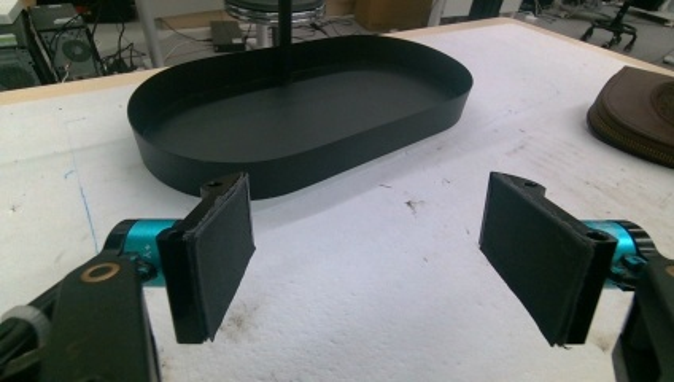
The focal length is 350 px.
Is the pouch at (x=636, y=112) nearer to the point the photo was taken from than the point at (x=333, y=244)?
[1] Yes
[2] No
2
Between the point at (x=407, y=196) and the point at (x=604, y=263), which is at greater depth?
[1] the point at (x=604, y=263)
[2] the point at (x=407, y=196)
2
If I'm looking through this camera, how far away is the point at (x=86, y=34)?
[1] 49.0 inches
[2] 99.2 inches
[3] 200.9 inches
1
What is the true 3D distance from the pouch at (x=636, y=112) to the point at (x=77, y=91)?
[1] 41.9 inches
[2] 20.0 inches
2
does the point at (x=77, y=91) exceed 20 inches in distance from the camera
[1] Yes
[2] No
2
